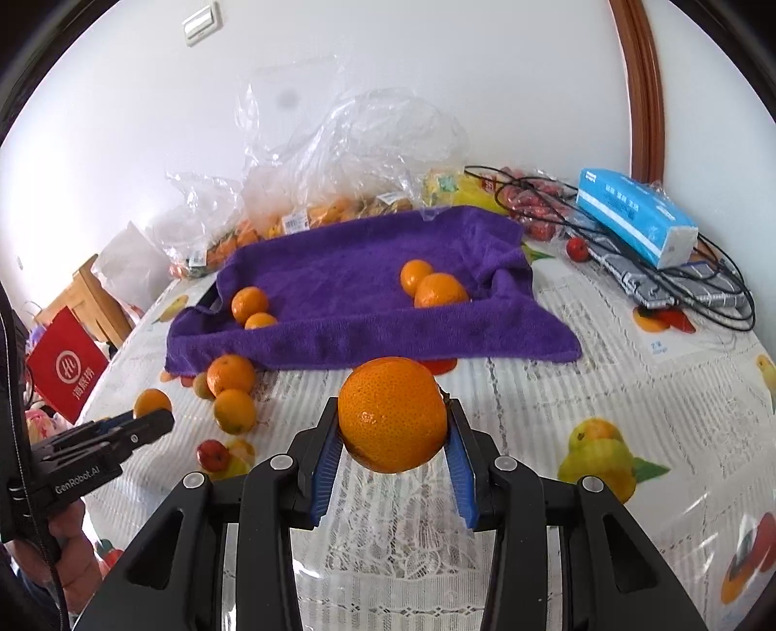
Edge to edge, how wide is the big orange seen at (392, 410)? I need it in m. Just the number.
0.038
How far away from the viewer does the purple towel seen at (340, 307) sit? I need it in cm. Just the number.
28.1
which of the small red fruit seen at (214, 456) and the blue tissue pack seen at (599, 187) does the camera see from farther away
blue tissue pack
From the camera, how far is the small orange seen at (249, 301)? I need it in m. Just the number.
0.277
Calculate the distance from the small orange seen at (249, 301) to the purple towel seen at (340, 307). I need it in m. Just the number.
0.097
